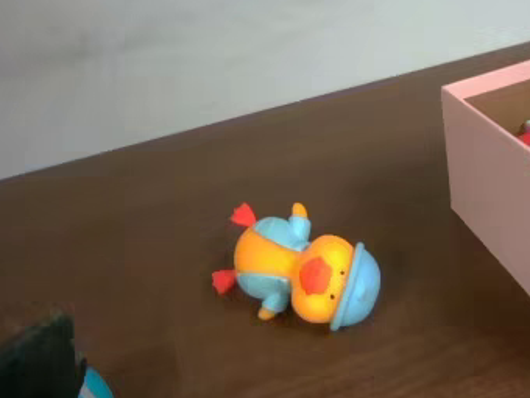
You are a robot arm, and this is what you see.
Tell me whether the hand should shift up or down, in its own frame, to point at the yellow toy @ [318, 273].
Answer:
down
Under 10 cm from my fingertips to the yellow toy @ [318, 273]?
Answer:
no
